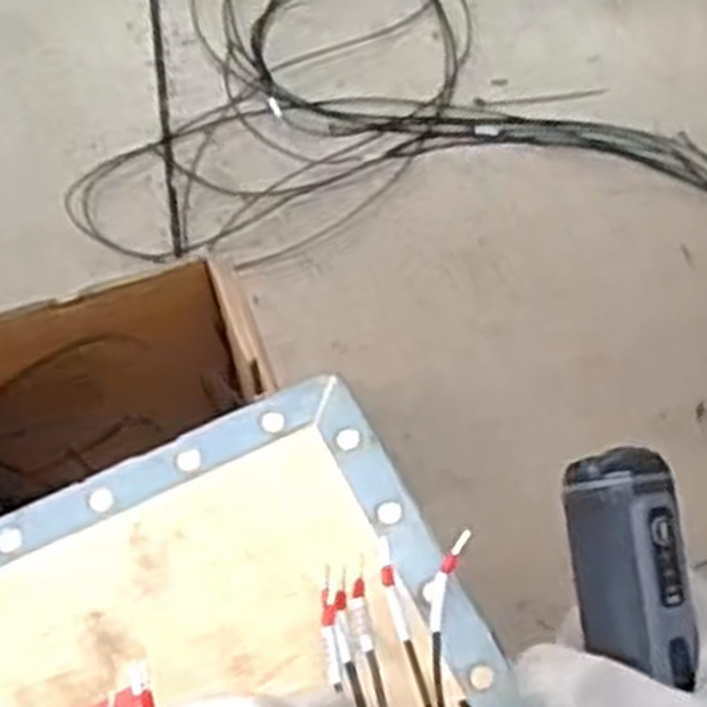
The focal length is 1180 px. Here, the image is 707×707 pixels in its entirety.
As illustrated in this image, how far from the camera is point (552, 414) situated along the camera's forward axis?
0.998 meters

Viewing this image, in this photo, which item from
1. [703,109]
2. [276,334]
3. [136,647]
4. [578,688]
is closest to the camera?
[578,688]

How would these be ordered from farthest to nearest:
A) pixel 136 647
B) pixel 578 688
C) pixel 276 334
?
pixel 276 334
pixel 136 647
pixel 578 688

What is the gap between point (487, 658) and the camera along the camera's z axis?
0.465 meters

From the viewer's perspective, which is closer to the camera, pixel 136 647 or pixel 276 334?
pixel 136 647

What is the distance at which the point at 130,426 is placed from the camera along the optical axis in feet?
2.556

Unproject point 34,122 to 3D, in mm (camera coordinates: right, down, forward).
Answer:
(-308, -224, 1188)

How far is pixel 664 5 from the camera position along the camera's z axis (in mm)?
1283

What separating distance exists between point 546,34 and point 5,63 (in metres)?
0.555

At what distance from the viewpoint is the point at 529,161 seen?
113.7 centimetres

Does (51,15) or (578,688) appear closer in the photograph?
(578,688)

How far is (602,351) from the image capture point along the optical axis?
3.374 feet

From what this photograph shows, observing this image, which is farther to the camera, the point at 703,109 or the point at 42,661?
the point at 703,109

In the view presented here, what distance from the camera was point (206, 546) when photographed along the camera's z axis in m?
0.499

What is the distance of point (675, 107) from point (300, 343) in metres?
0.464

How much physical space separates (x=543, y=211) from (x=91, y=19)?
517mm

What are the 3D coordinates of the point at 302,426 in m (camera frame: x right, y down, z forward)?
(-0.022, 0.033, 0.528)

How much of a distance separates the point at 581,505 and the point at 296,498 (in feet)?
0.574

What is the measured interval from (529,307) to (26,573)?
0.643m

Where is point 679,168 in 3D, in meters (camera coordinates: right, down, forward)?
(0.316, -0.180, 1.136)

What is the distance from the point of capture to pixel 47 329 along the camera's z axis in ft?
2.536

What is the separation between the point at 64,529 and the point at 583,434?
0.571 m

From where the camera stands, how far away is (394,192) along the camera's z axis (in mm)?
1113
